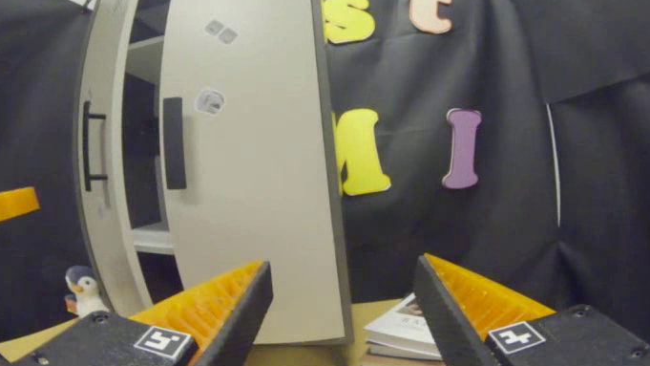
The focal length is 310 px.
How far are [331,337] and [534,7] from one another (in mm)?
1216

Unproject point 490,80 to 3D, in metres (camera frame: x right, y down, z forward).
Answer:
(0.558, -0.373, 0.862)

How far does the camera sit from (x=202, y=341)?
0.274 feet

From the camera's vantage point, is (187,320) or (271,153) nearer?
(187,320)

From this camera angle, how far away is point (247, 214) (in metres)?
0.457

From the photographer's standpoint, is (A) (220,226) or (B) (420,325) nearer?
(A) (220,226)

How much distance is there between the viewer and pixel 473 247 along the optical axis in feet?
3.101

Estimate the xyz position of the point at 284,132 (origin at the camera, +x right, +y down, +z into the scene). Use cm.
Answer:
(-6.0, -8.5, 44.5)

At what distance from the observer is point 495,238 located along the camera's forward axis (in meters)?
0.926

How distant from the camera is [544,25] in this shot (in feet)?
2.224

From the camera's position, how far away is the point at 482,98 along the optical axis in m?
0.874

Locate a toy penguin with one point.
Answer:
(81, 289)

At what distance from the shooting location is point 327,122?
444 mm

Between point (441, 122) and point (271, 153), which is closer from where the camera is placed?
point (271, 153)

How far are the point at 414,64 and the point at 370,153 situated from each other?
36.2 cm

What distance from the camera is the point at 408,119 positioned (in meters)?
0.909

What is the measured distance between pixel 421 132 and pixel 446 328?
2.867ft

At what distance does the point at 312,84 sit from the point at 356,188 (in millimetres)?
544
